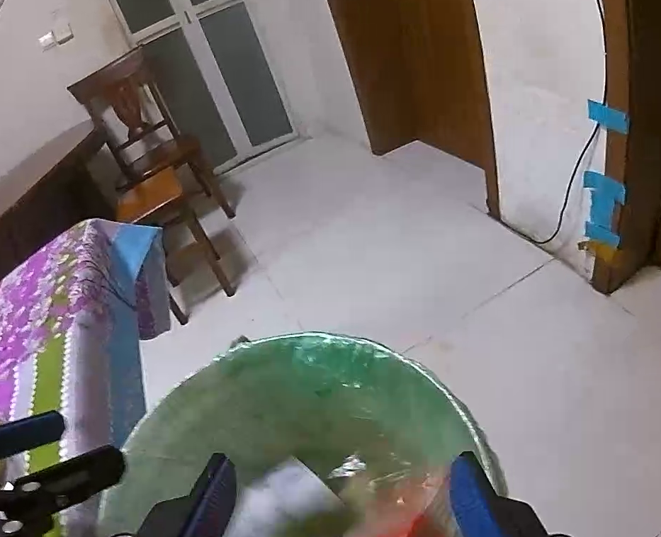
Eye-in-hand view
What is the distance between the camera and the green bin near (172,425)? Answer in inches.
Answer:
10.9 inches
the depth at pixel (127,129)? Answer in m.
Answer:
2.091 meters
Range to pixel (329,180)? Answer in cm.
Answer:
210.4 centimeters
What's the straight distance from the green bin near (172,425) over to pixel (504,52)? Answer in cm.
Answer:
122.1 centimeters
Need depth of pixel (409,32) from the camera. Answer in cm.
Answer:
173.4 centimeters
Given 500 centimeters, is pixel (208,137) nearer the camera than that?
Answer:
yes
